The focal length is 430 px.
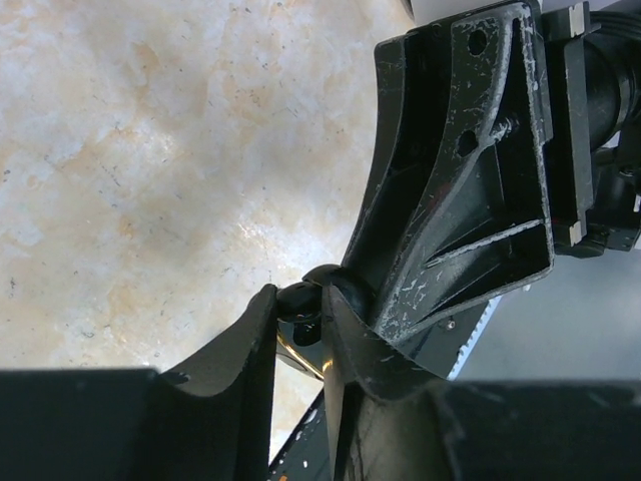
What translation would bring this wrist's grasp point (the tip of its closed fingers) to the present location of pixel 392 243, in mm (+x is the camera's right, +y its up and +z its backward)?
(36, 18, -28)

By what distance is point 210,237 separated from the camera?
0.31 metres

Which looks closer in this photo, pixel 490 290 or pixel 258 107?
pixel 490 290

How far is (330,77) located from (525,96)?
242 millimetres

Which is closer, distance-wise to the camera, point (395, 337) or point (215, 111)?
point (395, 337)

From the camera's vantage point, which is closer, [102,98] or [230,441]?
[230,441]

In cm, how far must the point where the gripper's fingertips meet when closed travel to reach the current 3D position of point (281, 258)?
19.7

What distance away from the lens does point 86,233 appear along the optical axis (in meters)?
0.26

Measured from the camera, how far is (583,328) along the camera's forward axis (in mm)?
612

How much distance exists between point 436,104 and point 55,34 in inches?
8.99

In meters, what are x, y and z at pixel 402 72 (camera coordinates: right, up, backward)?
(0.033, 0.069, -0.179)

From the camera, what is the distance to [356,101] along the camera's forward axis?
14.95 inches

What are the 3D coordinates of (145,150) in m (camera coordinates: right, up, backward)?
(-0.117, 0.060, -0.283)

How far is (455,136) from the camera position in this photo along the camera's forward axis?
0.15 meters

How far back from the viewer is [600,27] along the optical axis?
17.9cm

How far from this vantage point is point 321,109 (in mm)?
360

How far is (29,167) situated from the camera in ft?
0.81

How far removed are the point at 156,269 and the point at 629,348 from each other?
73.7cm

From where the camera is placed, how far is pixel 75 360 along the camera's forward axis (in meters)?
0.26

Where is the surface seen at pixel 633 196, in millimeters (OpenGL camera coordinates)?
(238, 33, -338)

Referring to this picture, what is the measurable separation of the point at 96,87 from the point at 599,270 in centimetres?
66.4

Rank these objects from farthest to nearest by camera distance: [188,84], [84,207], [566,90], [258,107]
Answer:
[258,107]
[188,84]
[84,207]
[566,90]

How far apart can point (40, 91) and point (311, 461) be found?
33.9 centimetres

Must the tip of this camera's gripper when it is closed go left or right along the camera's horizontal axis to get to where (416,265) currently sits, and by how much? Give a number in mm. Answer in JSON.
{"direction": "right", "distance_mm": 42}

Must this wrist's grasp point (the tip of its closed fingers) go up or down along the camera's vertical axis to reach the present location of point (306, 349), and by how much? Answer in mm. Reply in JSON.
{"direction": "down", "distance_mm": 19}

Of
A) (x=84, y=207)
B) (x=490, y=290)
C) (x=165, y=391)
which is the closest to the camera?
(x=165, y=391)

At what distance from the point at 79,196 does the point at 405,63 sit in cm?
20.7
